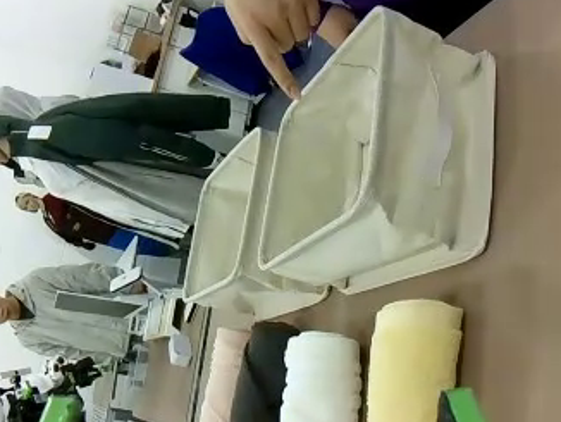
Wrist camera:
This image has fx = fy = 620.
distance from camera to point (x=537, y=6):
54.7 cm
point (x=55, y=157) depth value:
207.1 cm
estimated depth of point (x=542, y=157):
49.9 cm
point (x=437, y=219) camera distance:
53.6 cm
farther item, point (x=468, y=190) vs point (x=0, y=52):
Point (x=0, y=52)
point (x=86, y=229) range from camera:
474.1 cm
